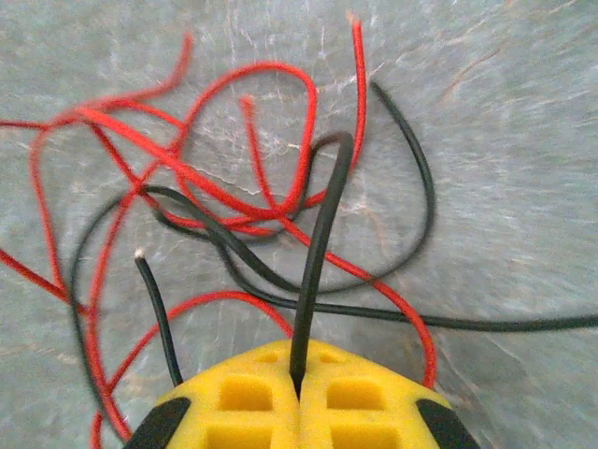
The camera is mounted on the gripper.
Query: Taking the spot at (293, 370) as the reference, how far behind it is the spot at (342, 342) in depth?
Result: Something like 5.8 cm.
Query: How far apart, point to point, are the spot at (230, 296) and the spot at (569, 96)?
Result: That's roughly 14.1 cm.
Query: the depth at the spot at (447, 238)?
Result: I'd estimate 12.5 cm.
Query: How far is the spot at (230, 296) from where the picture was taken?
Result: It's roughly 14.9 cm from the lens.
Query: Tell me the distance from the viewpoint to the spot at (140, 283).
Result: Looks like 16.7 cm.
Query: How far away from the viewer does the spot at (158, 384) sit?
Result: I'd say 15.5 cm.
Query: Distance of the spot at (569, 96) from the lens?
Result: It's about 11.9 cm away.
